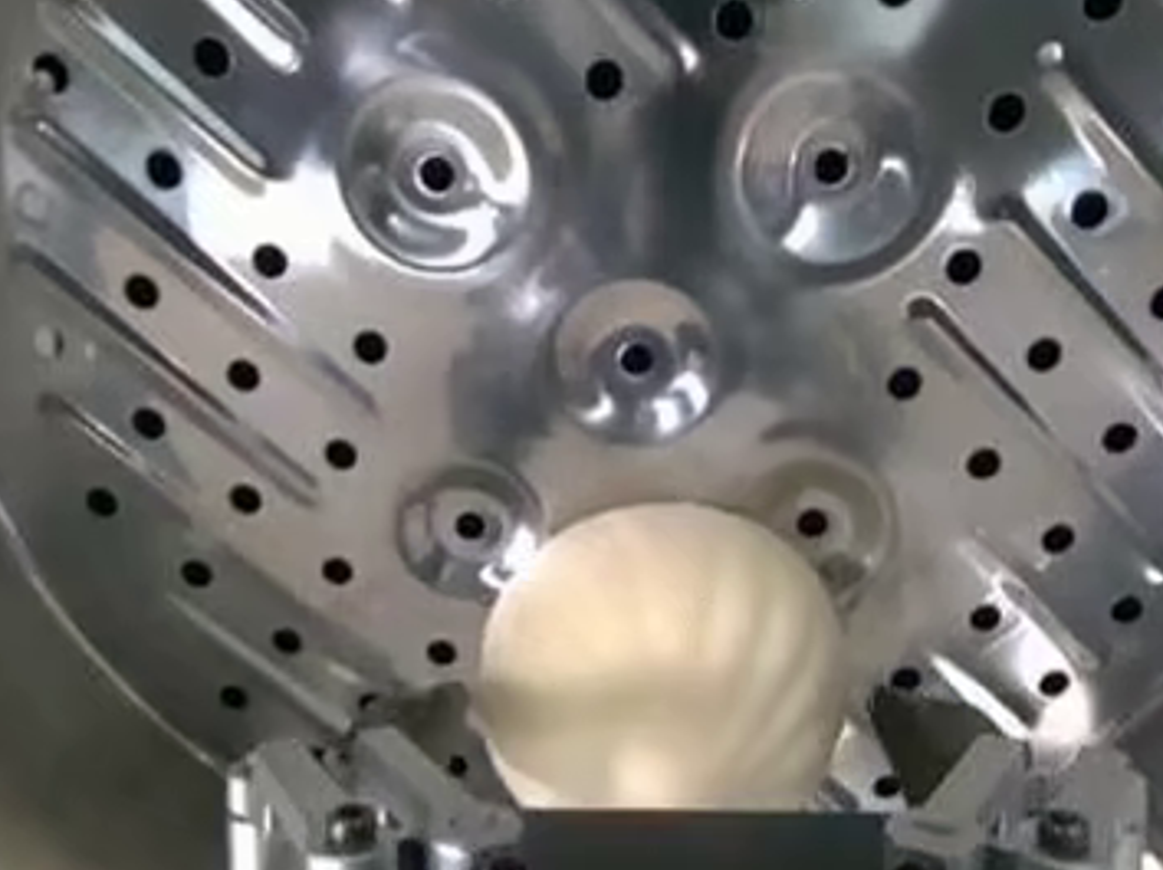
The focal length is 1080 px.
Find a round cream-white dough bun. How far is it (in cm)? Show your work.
Position in the image: (658, 658)
Edge pixels: (481, 656), (842, 656)
Size in pixels = 842 - 481 = 361 px
Real size ~ 8.1 cm
Distance from the camera = focal length * real size / size in pixels = 1080 * 8.1 / 361 = 24.2 cm
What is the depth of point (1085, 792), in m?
0.160
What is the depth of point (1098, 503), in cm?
22.3
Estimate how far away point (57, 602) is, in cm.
23.9
